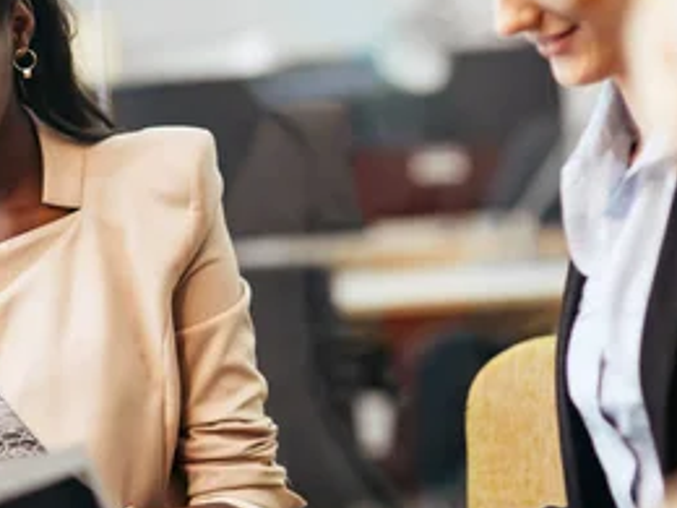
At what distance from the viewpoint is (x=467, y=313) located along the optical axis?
4.48 metres

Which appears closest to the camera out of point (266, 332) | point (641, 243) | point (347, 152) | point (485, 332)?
point (641, 243)

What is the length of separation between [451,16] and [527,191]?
0.51 meters

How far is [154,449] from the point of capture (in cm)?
208

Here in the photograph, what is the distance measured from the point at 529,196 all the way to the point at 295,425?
5.93 ft

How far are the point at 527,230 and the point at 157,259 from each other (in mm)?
2657

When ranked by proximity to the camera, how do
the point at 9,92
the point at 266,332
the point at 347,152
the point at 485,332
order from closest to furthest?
1. the point at 9,92
2. the point at 266,332
3. the point at 347,152
4. the point at 485,332

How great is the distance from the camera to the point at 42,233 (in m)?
2.13

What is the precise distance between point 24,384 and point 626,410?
0.70 meters

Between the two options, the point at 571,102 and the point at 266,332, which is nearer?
the point at 266,332

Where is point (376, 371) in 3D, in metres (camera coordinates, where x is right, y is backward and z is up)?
(0.08, -3.81, -0.24)

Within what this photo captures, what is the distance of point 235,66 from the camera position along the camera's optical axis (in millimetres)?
4318

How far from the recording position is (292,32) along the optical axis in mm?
4398

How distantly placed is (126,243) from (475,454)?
53 cm

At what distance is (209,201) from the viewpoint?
7.13ft

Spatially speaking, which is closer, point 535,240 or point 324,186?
point 324,186

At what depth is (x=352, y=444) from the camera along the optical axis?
362cm

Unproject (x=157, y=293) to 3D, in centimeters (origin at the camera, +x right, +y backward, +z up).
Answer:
(-21, -209, -4)

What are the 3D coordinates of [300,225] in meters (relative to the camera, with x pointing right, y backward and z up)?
(-0.07, -3.18, 0.05)

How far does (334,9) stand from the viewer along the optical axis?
4.48m

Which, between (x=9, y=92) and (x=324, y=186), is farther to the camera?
(x=324, y=186)

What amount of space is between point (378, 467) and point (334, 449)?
562mm

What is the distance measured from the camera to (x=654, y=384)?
1689 millimetres
